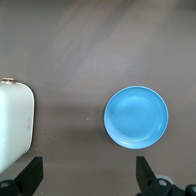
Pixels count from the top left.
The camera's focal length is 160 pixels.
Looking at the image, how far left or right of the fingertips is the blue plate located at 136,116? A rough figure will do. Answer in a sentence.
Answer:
The lateral move that lines the hand up with the blue plate located at 136,116 is 13 cm right.
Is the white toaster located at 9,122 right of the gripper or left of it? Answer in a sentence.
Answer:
Horizontally, the white toaster located at 9,122 is offset from the gripper to the left.
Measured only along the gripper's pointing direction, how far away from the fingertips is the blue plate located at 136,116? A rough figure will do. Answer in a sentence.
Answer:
Looking down the gripper's axis, the fingertips are behind the blue plate located at 136,116 by 34 cm.
